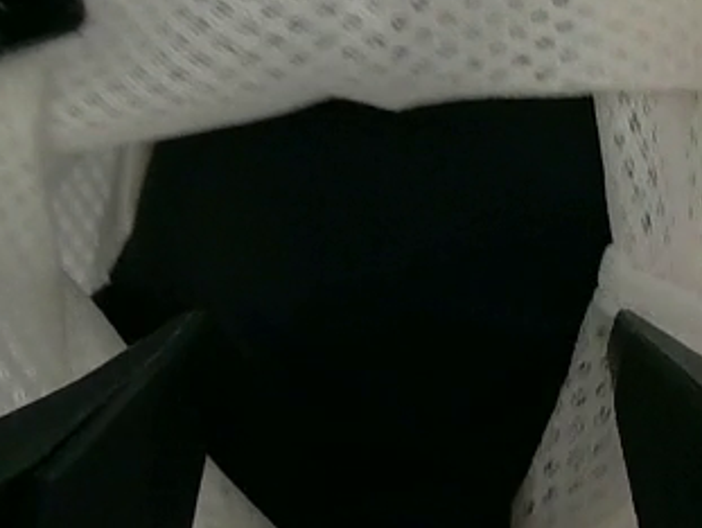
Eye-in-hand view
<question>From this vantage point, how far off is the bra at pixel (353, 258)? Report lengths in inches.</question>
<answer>roughly 6 in</answer>
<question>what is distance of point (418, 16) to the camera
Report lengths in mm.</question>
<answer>roughly 138 mm</answer>
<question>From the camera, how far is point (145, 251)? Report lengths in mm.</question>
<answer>roughly 172 mm</answer>
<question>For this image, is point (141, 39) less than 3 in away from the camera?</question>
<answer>no</answer>
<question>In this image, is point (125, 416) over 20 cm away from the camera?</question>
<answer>no</answer>
